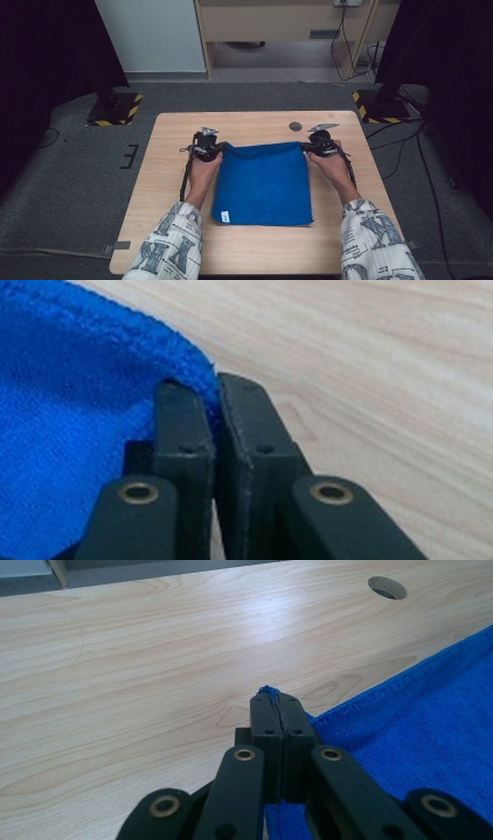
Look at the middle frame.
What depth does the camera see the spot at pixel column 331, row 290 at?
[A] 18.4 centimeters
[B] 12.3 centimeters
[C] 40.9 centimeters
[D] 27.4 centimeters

A

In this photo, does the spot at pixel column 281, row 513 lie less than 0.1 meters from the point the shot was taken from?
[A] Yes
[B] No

A

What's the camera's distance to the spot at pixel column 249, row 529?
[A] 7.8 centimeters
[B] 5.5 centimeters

A

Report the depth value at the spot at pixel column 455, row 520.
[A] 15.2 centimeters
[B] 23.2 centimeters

A

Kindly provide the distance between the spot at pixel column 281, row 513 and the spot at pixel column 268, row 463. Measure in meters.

0.008 meters

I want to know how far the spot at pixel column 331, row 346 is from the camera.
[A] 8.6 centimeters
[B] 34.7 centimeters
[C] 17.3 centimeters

C

